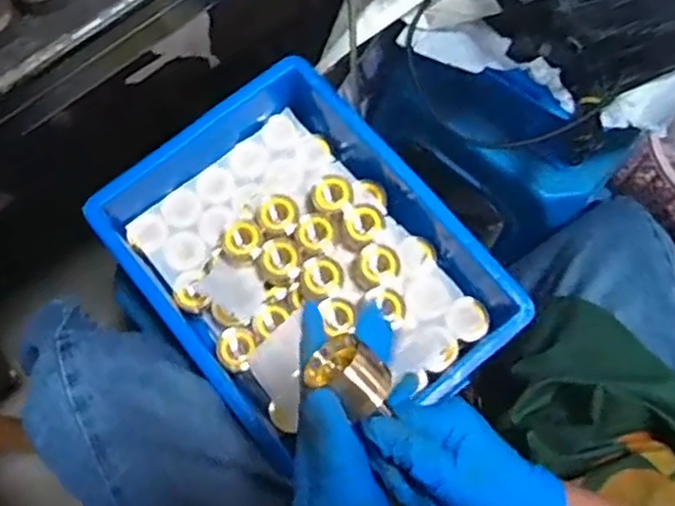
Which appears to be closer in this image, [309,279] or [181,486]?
[181,486]

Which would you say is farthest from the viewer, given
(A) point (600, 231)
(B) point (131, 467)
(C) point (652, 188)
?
(C) point (652, 188)

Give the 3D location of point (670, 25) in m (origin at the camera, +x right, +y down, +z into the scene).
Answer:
(0.319, -0.218, 0.650)

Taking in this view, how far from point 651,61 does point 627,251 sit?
0.606 ft

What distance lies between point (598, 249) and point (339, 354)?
0.40m

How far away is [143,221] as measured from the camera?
2.134 feet

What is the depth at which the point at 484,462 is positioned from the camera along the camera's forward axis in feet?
1.24

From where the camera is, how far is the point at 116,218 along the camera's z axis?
65.9 cm

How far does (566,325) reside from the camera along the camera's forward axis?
633 millimetres

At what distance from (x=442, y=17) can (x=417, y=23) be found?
0.03m

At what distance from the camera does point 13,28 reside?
0.42 m

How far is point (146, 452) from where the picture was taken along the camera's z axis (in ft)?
1.56

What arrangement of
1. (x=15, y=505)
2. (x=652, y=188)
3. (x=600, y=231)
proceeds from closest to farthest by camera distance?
1. (x=600, y=231)
2. (x=15, y=505)
3. (x=652, y=188)

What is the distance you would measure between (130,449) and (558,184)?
1.769 feet

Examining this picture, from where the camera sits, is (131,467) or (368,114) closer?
(131,467)

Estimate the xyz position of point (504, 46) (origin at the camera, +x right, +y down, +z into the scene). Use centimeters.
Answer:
(16.8, -20.9, 67.5)

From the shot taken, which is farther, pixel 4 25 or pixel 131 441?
pixel 131 441

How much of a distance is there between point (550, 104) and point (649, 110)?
101mm

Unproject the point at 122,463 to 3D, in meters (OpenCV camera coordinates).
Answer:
(-0.157, 0.153, 0.473)

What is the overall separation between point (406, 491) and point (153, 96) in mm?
641

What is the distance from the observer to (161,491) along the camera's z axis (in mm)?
475

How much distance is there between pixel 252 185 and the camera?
678 mm

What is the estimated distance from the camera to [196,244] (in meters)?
0.65
